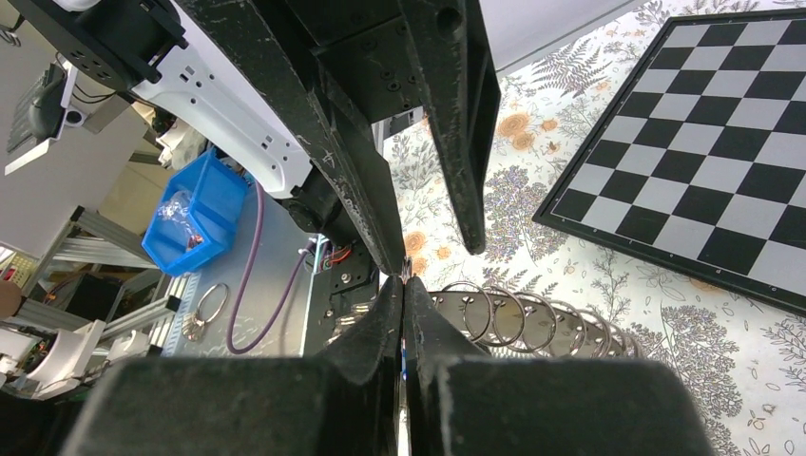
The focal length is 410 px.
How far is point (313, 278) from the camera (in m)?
0.640
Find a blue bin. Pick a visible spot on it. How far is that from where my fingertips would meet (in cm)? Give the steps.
Where the fingertips would meet: pixel (404, 283), depth ≈ 14.9 cm
Blue bin: pixel (194, 214), depth ≈ 78.3 cm
Forward = object depth − fingertip depth = 78.3 − 14.9 = 63.4 cm
Right of the fingertips ≈ -40.6 cm
Down from the fingertips ≈ -5.4 cm
Straight-line distance = √(forward² + right² + down²) = √(63.4² + (-40.6)² + (-5.4)²) = 75.5 cm
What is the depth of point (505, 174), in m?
0.541
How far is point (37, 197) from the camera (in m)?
1.875
